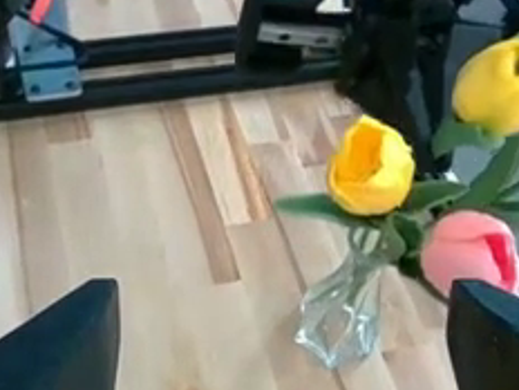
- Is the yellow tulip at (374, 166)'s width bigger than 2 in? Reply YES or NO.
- NO
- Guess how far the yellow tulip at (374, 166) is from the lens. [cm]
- 28.2 cm
